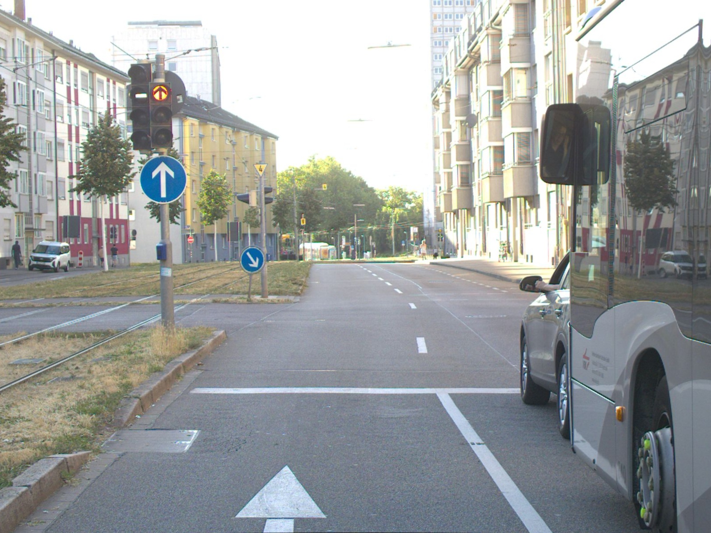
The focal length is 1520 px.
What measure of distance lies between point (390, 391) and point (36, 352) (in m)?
7.15

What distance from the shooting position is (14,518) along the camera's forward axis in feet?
25.5

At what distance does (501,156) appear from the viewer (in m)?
75.0

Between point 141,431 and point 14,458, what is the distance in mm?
2348

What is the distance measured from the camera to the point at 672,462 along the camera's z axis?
6636 mm

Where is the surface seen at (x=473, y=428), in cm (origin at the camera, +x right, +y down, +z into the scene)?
(98, 134, 1263)

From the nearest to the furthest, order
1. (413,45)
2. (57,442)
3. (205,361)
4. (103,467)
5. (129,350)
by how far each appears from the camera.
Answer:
(103,467) < (57,442) < (205,361) < (129,350) < (413,45)

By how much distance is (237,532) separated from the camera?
804 cm

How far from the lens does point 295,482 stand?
9.79 metres

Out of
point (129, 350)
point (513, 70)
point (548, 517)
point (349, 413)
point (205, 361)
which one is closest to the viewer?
point (548, 517)

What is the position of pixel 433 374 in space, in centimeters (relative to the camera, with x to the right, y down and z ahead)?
(89, 123, 1755)

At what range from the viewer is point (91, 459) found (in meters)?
10.3

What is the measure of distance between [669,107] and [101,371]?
11.4 meters

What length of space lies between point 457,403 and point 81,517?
665 centimetres

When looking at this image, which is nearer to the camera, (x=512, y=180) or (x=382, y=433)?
(x=382, y=433)

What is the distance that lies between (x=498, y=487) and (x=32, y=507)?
118 inches

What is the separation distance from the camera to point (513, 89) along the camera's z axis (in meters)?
75.0

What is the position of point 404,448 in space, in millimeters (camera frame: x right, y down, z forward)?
(369, 1364, 11484)

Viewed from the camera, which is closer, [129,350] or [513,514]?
[513,514]

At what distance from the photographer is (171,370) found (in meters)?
16.2

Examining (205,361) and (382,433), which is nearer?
(382,433)

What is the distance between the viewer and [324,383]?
16341 millimetres

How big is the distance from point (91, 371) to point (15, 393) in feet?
7.84
